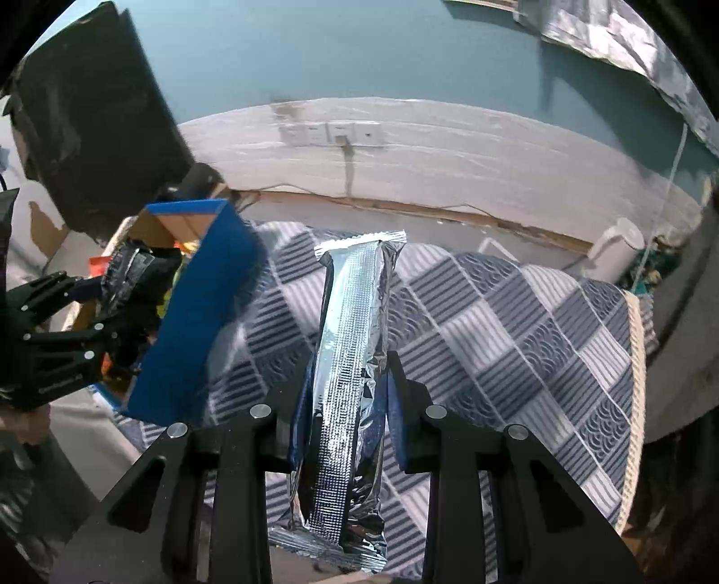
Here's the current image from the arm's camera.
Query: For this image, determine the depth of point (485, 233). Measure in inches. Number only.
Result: 33.2
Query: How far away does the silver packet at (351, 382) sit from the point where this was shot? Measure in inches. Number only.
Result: 3.9
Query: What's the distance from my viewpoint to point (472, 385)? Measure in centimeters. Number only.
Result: 29.2
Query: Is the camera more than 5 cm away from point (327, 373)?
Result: Yes.
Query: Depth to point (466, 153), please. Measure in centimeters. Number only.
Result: 67.5
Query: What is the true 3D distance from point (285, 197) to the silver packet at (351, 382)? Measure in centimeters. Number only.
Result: 109.2
